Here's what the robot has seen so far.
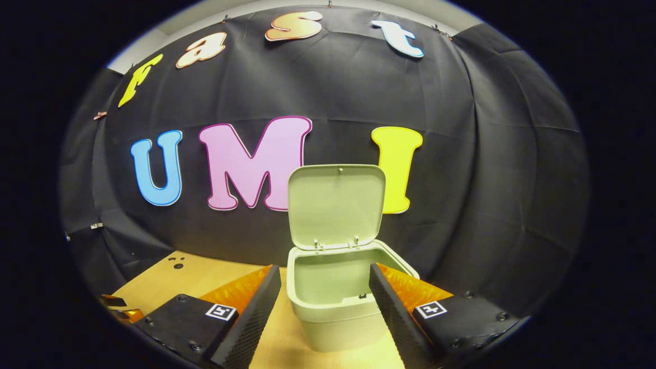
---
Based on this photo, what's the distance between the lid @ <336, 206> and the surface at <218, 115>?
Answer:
approximately 44.4 centimeters
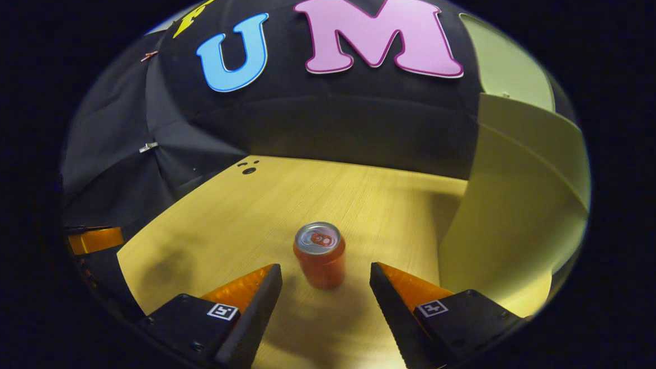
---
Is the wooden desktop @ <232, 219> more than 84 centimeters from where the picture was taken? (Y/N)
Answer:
N
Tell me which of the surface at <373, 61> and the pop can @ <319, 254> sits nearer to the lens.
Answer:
the pop can @ <319, 254>
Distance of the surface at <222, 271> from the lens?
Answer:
approximately 25.8 centimeters
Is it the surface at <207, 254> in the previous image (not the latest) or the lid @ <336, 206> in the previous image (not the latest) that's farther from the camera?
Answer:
the surface at <207, 254> in the previous image (not the latest)
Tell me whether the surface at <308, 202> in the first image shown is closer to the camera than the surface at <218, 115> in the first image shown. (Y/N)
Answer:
Y
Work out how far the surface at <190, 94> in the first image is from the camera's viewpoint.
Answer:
approximately 38.2 centimeters
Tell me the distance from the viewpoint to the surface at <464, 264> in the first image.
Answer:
approximately 48.7 centimeters
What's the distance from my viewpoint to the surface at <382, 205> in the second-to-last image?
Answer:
approximately 35.1 centimeters
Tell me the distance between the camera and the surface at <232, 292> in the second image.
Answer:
approximately 8.4 centimeters
